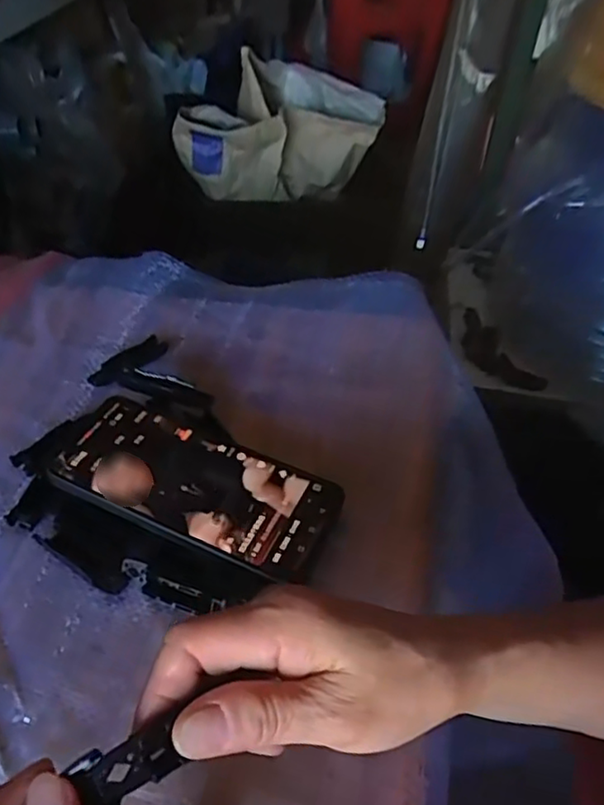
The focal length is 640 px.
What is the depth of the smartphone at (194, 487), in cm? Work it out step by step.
Edges: (73, 430), (321, 545)
Actual size across the line of sight ≈ 16.0 cm
Apparent size = sqrt((321 - 73)^2 + (545 - 430)^2) = 273 px
Distance = focal length * actual size / apparent size = 640 * 16.0 / 273 = 37.5 cm
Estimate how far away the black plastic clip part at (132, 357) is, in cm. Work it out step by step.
Edges: (88, 382), (165, 341)
Actual size across the line of sight ≈ 6.6 cm
Apparent size = sqrt((165 - 88)^2 + (382 - 341)^2) = 87 px
Distance = focal length * actual size / apparent size = 640 * 6.6 / 87 = 48.6 cm
